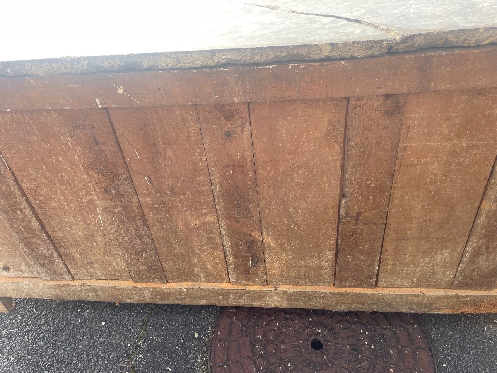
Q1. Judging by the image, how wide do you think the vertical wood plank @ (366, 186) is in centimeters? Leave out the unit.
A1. 11.2

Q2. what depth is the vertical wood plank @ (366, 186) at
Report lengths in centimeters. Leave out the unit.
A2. 86.9

